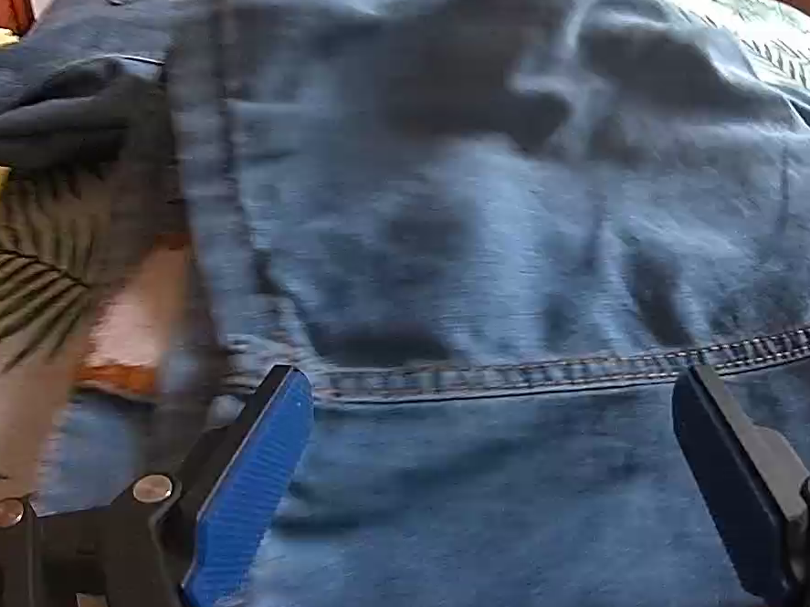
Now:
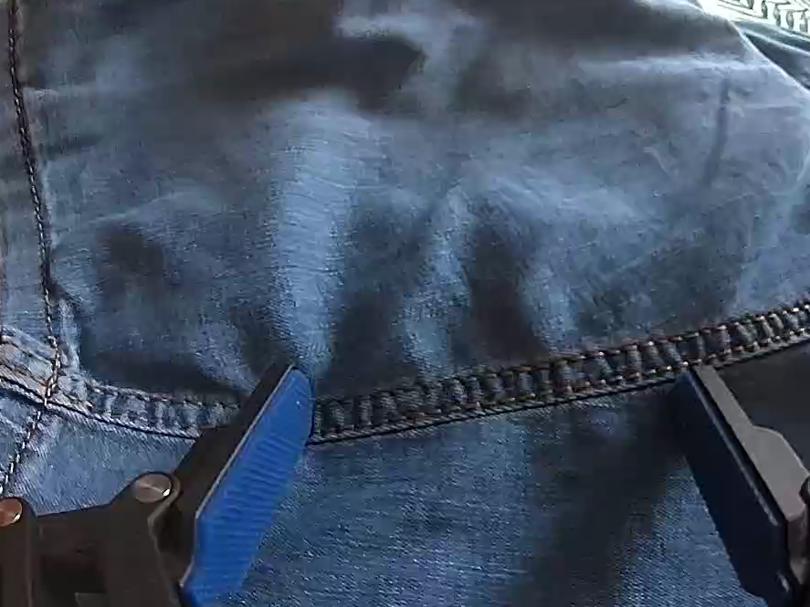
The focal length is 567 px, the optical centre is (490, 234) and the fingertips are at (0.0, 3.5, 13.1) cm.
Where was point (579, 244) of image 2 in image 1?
[704, 270]
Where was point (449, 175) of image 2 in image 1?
[596, 211]
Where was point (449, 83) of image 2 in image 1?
[586, 135]
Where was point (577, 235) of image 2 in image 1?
[703, 264]
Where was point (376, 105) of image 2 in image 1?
[534, 149]
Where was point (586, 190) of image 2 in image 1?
[698, 230]
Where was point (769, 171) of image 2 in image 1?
out of view
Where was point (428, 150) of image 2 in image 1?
[576, 189]
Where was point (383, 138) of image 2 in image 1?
[542, 176]
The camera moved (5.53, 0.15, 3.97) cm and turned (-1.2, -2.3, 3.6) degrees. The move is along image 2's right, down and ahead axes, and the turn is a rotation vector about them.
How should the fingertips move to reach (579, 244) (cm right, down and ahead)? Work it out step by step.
In image 1: (704, 270)
Lens distortion: too large to triangulate
Estimated depth ≈ 13.6 cm
Right of the camera = (x - centre x) × depth / focal length = (579 - 490) × 13.6 / 567 = 2.1 cm
Down from the camera = (y - centre y) × depth / focal length = (244 - 234) × 13.6 / 567 = 0.2 cm
From the fingertips = (right, down, depth) - fingertips = (2.1, 0.2, 13.6) - (0.0, 3.5, 13.1) = (2.1, -3.3, 0.5) cm
Between the fingers? no
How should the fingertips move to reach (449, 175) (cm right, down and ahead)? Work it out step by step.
In image 1: (596, 211)
Lens distortion: small
With the camera's turn undone = (596, 211) rotated by (1.2, 2.3, -3.6) degrees = (618, 191)
Shift in x = 618 - 449 = 169 px
Pixels from centre = 618 - 490 = 128 px
Depth = (focal length × move right - pixels from centre × move ahead) / shift = (567 × 5.53 - 128 × 3.97) / 169 = (3135.51 - 508.16) / 169 = 2627.35 / 169 = 15.5 cm
Right of the camera = (x - centre x) × depth / focal length = (449 - 490) × 15.5 / 567 = -1.1 cm
Down from the camera = (y - centre y) × depth / focal length = (175 - 234) × 15.5 / 567 = -1.6 cm
From the fingertips = (right, down, depth) - fingertips = (-1.1, -1.6, 15.5) - (0.0, 3.5, 13.1) = (-1.1, -5.1, 2.4) cm
Between the fingers? no
